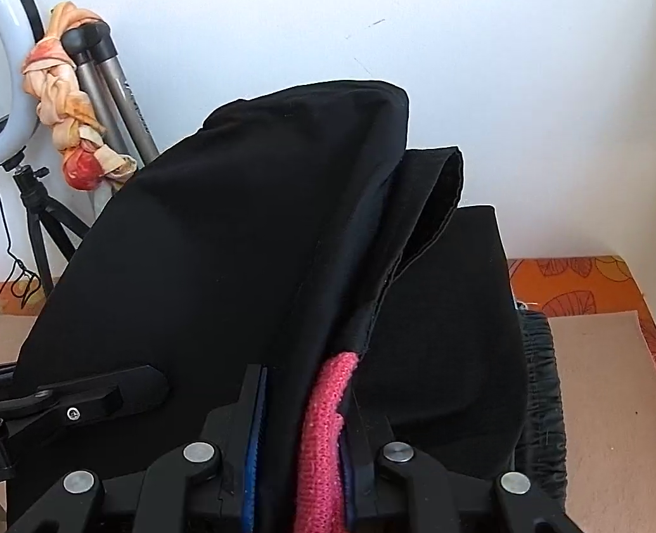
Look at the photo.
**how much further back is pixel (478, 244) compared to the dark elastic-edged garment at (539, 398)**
5 cm

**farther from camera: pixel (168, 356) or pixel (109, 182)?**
Pixel (109, 182)

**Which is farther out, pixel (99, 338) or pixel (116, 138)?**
Pixel (116, 138)

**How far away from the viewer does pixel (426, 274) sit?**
22 cm

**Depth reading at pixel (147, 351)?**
14 cm

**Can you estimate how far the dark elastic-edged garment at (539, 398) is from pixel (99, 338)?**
21 cm

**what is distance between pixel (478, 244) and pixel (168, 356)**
18 cm

